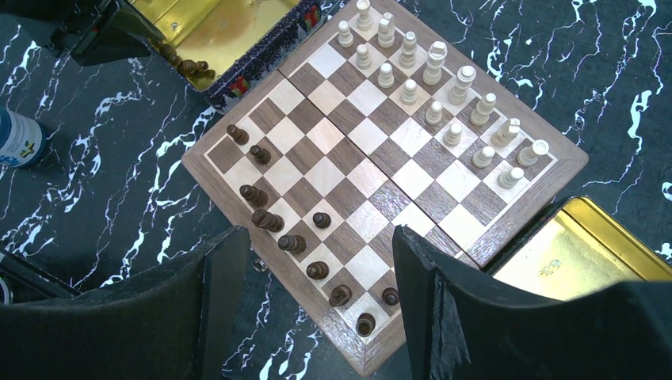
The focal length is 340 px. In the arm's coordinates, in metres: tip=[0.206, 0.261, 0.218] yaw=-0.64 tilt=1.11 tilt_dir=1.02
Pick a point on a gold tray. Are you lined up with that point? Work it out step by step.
Gold tray: at (582, 255)
Spot straight below the gripper: (360, 255)
Offset right in the image ≈ 0.201 m
Offset up in the image ≈ -0.002 m
Image right, in the arm's axes = (cos(yaw), sin(yaw)) = (cos(-0.64), sin(-0.64)) = (0.802, -0.597)
Image up, in the arm's axes = (-sin(yaw), cos(yaw)) = (0.597, 0.802)
Move = offset right * image right + offset up * image up = 0.201 * (0.802, -0.597) + (-0.002) * (0.597, 0.802) = (0.160, -0.122) m
Goal = tip + move = (0.206, 0.261) + (0.160, -0.122) = (0.366, 0.139) m
Distance to move = sqrt(0.160^2 + (-0.122)^2) = 0.201 m
Lined up (within 0.02 m)? 0.201 >= 0.02, so no
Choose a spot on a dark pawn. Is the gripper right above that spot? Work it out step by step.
Dark pawn: at (267, 221)
Spot straight below the gripper: (360, 255)
Offset right in the image ≈ -0.073 m
Offset up in the image ≈ 0.028 m
Image right, in the arm's axes = (cos(yaw), sin(yaw)) = (cos(-0.64), sin(-0.64)) = (0.802, -0.597)
Image up, in the arm's axes = (-sin(yaw), cos(yaw)) = (0.597, 0.802)
Move = offset right * image right + offset up * image up = -0.073 * (0.802, -0.597) + 0.028 * (0.597, 0.802) = (-0.042, 0.066) m
Goal = tip + move = (0.206, 0.261) + (-0.042, 0.066) = (0.164, 0.327) m
Distance to move = sqrt((-0.042)^2 + 0.066^2) = 0.078 m
Lined up (within 0.02 m)? 0.078 >= 0.02, so no
